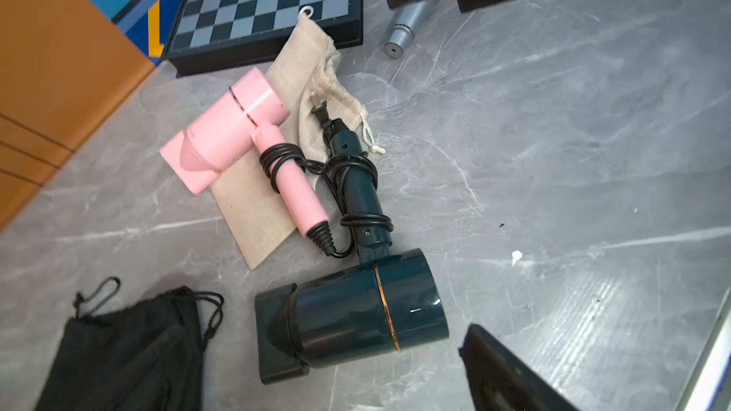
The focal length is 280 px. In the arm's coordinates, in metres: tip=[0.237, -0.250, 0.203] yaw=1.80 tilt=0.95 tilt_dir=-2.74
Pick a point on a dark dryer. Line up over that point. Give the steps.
Dark dryer: pixel (359, 308)
Where the gripper would land: (369, 335)
Error right in the image ~ -0.005 m
Error up in the image ~ 0.018 m
Image right, in the arm's axes = (cos(yaw), sin(yaw)) = (cos(1.80), sin(1.80)) = (-0.227, 0.974)
Image up, in the arm's axes = (-sin(yaw), cos(yaw)) = (-0.974, -0.227)
Move = error right * image right + error up * image up = -0.005 * (-0.227, 0.974) + 0.018 * (-0.974, -0.227) = (-0.016, -0.009) m
New position = tip + move = (0.237, -0.250) + (-0.016, -0.009) = (0.221, -0.259) m
Length of the move = sqrt((-0.016)**2 + (-0.009)**2) = 0.018 m
Lined up to begin with (within 0.02 m)? 0.018 < 0.02, so yes
